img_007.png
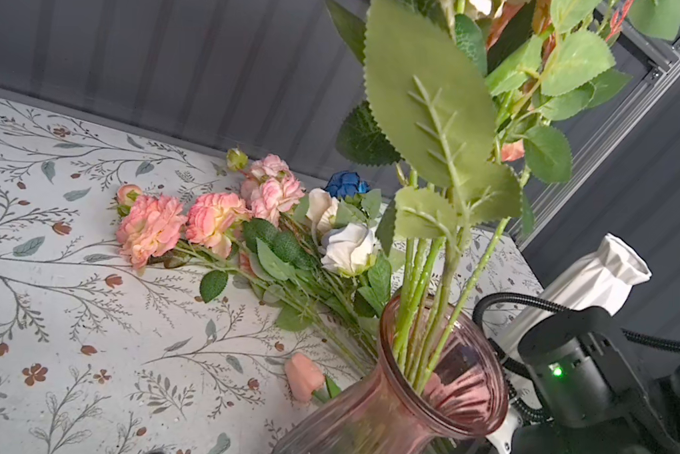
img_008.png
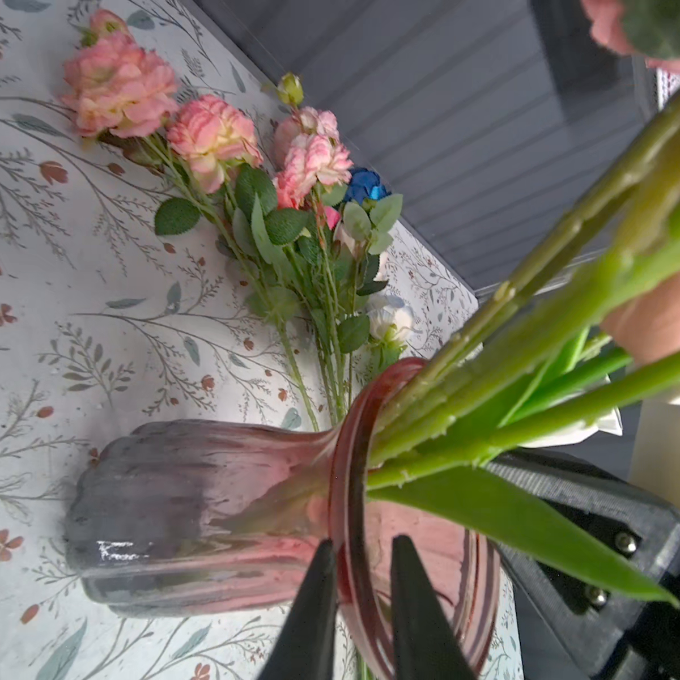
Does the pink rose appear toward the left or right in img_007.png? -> left
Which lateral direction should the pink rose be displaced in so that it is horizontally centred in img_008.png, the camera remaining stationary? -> right
